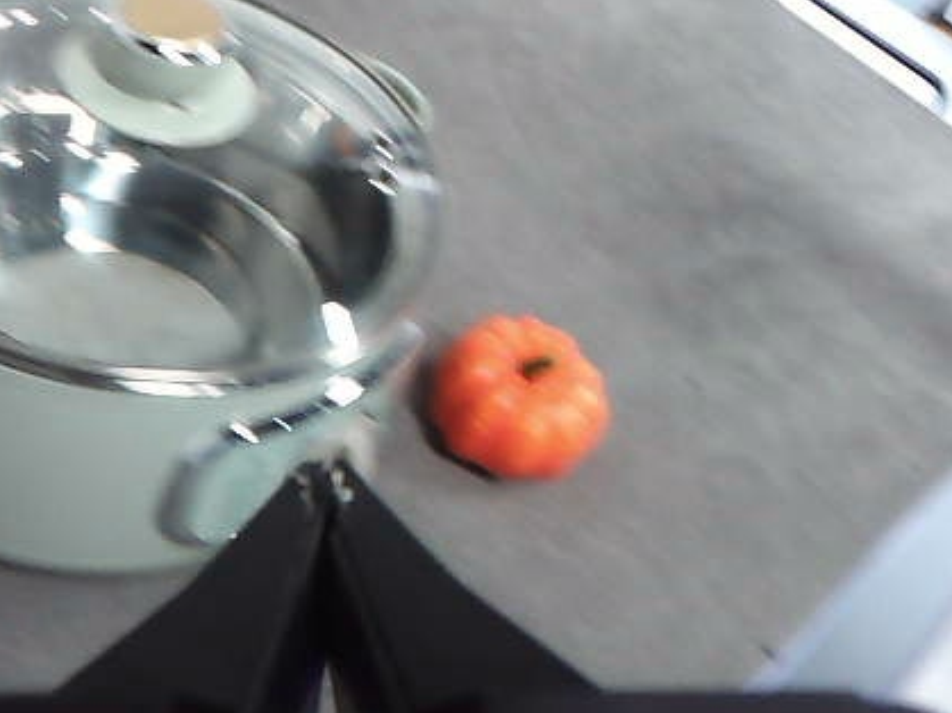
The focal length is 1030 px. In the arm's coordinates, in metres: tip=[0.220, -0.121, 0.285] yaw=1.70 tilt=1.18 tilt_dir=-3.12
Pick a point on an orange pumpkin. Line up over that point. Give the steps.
Orange pumpkin: at (521, 405)
Going straight down, the gripper lands: below the picture
Error right in the picture ≈ 0.151 m
Error up in the picture ≈ 0.231 m
Picture right, in the arm's axes = (cos(yaw), sin(yaw)) = (cos(1.70), sin(1.70)) = (-0.129, 0.992)
Picture up, in the arm's axes = (-sin(yaw), cos(yaw)) = (-0.992, -0.129)
Move = error right * picture right + error up * picture up = 0.151 * (-0.129, 0.992) + 0.231 * (-0.992, -0.129) = (-0.249, 0.120) m
New position = tip + move = (0.220, -0.121) + (-0.249, 0.120) = (-0.029, -0.001) m
Length of the move = sqrt((-0.249)^2 + 0.120^2) = 0.276 m
Lined up before the move (within 0.02 m)? 0.276 >= 0.02, so no
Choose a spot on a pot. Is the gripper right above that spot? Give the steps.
Pot: at (107, 239)
Going straight down, the gripper lands: below the picture
Error right in the picture ≈ -0.050 m
Error up in the picture ≈ 0.323 m
Picture right, in the arm's axes = (cos(yaw), sin(yaw)) = (cos(1.70), sin(1.70)) = (-0.129, 0.992)
Picture up, in the arm's axes = (-sin(yaw), cos(yaw)) = (-0.992, -0.129)
Move = error right * picture right + error up * picture up = -0.050 * (-0.129, 0.992) + 0.323 * (-0.992, -0.129) = (-0.314, -0.091) m
New position = tip + move = (0.220, -0.121) + (-0.314, -0.091) = (-0.094, -0.212) m
Length of the move = sqrt((-0.314)^2 + (-0.091)^2) = 0.327 m
Lined up (within 0.02 m)? 0.327 >= 0.02, so no
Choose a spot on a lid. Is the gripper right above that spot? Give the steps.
Lid: at (112, 173)
Going straight down, the gripper lands: below the picture
Error right in the picture ≈ -0.052 m
Error up in the picture ≈ 0.328 m
Picture right, in the arm's axes = (cos(yaw), sin(yaw)) = (cos(1.70), sin(1.70)) = (-0.129, 0.992)
Picture up, in the arm's axes = (-sin(yaw), cos(yaw)) = (-0.992, -0.129)
Move = error right * picture right + error up * picture up = -0.052 * (-0.129, 0.992) + 0.328 * (-0.992, -0.129) = (-0.319, -0.094) m
New position = tip + move = (0.220, -0.121) + (-0.319, -0.094) = (-0.099, -0.215) m
Length of the move = sqrt((-0.319)^2 + (-0.094)^2) = 0.333 m
Lined up (within 0.02 m)? 0.333 >= 0.02, so no
